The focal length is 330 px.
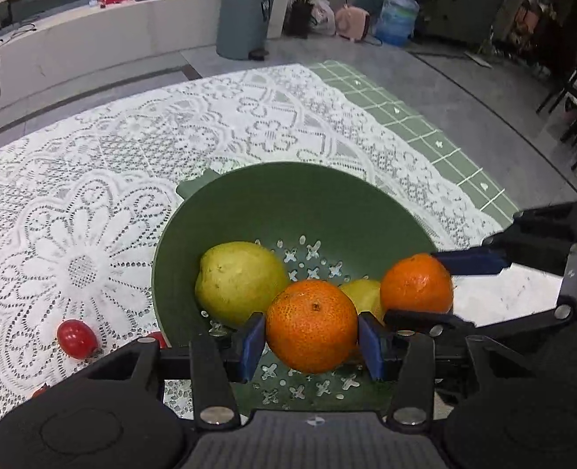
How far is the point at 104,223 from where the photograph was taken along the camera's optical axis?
0.954ft

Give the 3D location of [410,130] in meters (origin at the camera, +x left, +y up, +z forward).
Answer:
(-0.193, 0.168, 0.484)

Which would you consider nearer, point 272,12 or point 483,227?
point 483,227

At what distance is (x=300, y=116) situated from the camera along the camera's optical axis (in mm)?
448

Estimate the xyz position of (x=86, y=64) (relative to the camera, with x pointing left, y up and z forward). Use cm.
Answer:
(96.0, 79.2, 117.1)

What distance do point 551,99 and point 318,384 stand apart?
3.548m

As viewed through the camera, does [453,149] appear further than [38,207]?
Yes

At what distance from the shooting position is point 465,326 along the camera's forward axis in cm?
13.1

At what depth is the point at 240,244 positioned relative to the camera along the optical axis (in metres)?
0.233

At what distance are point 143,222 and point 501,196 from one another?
48.8 cm

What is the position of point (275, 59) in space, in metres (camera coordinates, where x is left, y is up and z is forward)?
(0.081, 0.882, 1.497)

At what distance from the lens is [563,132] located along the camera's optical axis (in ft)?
6.582

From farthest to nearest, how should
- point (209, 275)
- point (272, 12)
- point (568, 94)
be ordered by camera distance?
1. point (568, 94)
2. point (272, 12)
3. point (209, 275)

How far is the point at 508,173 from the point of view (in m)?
1.285

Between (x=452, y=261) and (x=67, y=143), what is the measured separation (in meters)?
0.450

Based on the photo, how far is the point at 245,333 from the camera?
12.0 cm

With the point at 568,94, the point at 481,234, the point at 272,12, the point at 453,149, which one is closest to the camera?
the point at 481,234

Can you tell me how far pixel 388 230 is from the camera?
262 millimetres

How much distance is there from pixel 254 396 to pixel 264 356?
33 millimetres

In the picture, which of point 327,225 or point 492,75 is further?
point 492,75

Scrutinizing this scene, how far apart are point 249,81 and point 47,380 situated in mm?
490

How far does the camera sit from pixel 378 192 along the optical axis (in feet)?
0.840

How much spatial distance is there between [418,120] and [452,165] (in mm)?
116
